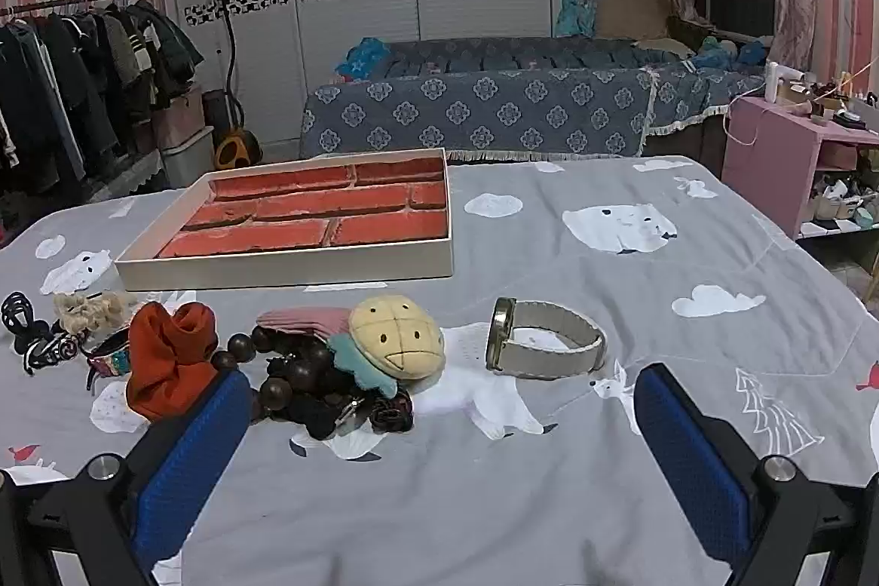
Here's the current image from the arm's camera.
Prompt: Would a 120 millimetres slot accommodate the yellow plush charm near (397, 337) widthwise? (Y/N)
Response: Y

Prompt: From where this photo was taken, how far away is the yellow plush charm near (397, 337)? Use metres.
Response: about 0.262 metres

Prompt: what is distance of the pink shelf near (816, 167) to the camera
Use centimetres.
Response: about 126.0 centimetres

